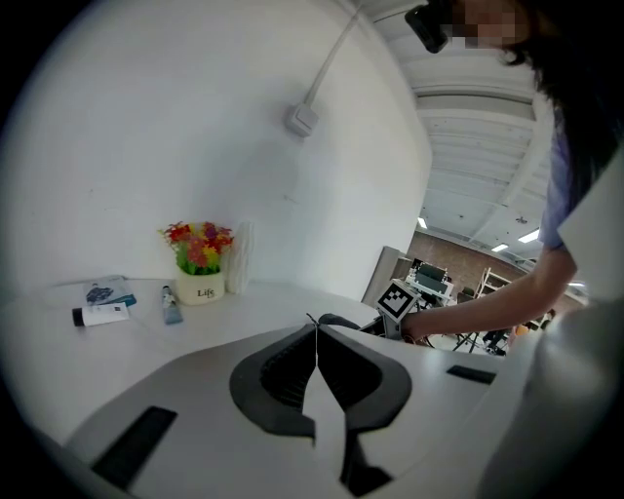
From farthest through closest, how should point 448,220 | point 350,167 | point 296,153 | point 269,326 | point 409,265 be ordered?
point 448,220, point 409,265, point 350,167, point 296,153, point 269,326

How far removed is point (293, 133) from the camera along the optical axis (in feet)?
1.333

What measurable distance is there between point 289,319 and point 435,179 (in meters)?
3.194

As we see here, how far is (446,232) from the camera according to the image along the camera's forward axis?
3.756m

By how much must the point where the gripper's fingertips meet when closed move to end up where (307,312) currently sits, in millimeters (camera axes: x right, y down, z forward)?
(-28, 138, 331)

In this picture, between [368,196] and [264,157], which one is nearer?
[264,157]

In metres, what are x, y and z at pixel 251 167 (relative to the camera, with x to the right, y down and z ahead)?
(-0.182, -0.244, 0.372)

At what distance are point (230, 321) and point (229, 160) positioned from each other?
0.411 metres

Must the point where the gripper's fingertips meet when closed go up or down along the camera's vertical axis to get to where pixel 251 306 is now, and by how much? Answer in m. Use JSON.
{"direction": "down", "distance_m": 0.098}

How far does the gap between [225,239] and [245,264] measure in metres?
0.092

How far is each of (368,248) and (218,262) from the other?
89.7 centimetres

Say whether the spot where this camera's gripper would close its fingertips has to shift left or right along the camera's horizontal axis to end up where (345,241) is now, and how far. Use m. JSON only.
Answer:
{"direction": "right", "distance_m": 0.162}

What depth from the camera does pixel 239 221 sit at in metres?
0.407

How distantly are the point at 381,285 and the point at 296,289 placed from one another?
2.855ft

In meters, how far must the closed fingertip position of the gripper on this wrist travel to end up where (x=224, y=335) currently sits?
0.266

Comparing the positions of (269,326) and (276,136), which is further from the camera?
(276,136)

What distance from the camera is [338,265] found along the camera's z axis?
815mm

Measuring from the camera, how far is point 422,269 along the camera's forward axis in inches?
122.02

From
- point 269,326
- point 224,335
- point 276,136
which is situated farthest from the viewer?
point 276,136

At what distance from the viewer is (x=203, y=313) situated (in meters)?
0.279

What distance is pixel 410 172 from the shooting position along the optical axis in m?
1.116

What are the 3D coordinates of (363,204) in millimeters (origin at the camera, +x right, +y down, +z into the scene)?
(273, -264, 777)

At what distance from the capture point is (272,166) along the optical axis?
410mm

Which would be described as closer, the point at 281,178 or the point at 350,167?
the point at 281,178

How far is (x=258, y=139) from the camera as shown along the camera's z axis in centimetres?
35.3

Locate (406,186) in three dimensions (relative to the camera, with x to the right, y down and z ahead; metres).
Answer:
(0.815, -0.577, 1.122)

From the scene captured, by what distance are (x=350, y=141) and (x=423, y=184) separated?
5.129 ft
